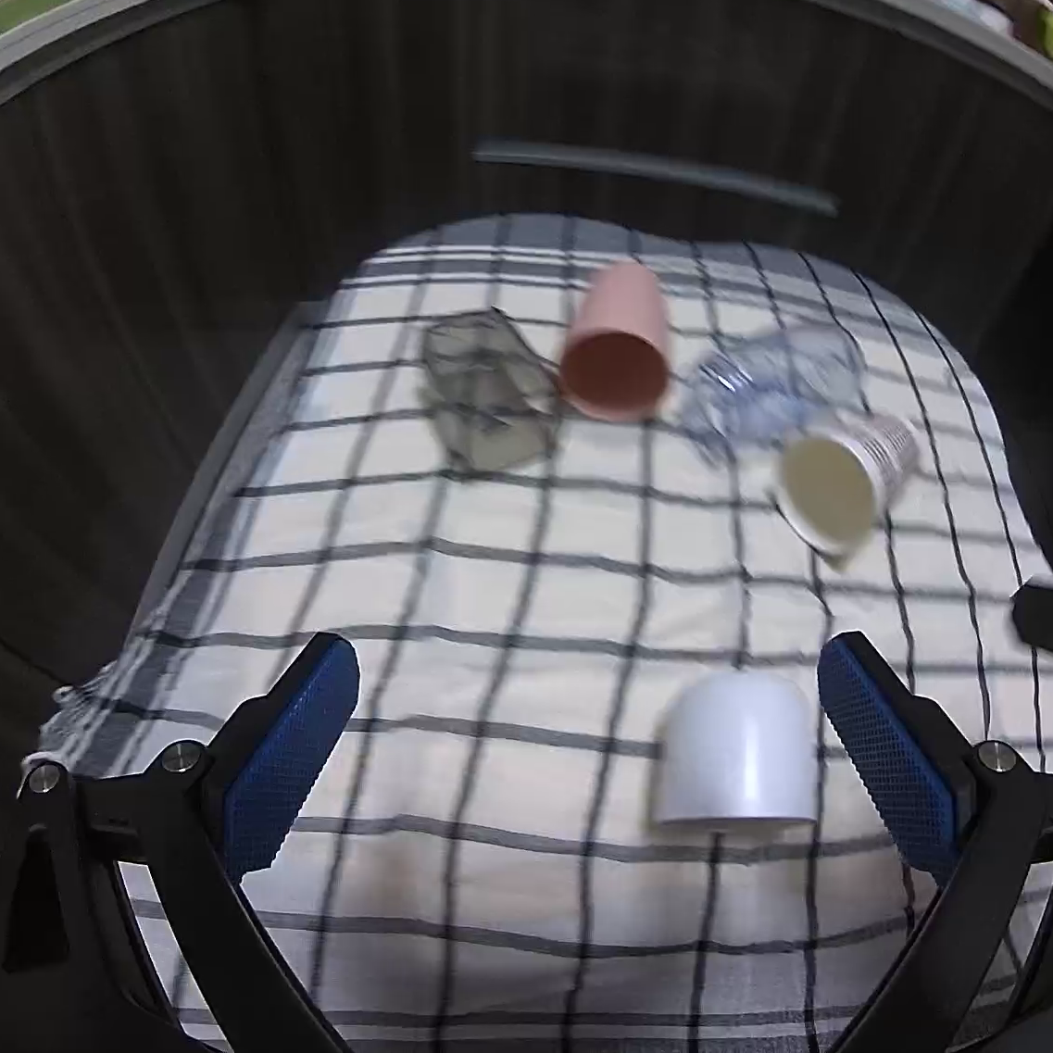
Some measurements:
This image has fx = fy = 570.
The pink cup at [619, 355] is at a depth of 36 centimeters.
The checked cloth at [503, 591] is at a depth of 29 centimeters.
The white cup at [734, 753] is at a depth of 19 centimeters.
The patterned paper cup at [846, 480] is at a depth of 29 centimeters.
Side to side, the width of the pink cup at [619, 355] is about 6 centimeters.
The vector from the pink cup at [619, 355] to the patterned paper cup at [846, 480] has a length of 16 centimeters.
